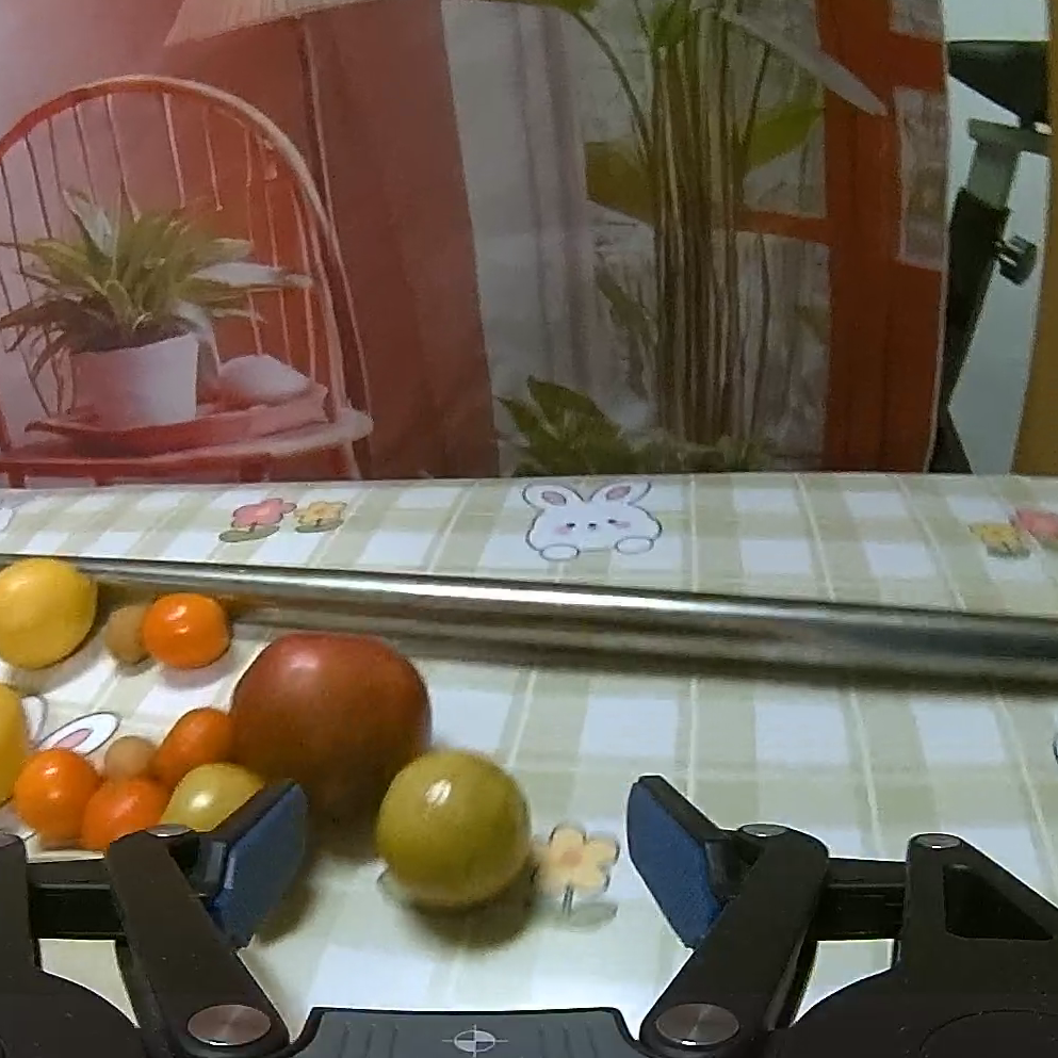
If the image is split into two equal columns numbered 0 and 1 from the left, which holds the mango, column 1 or column 0?
column 0

If a marble started at the mango and rolled straight toward the right edge of the photo, would it cross the photo's centre line?
yes

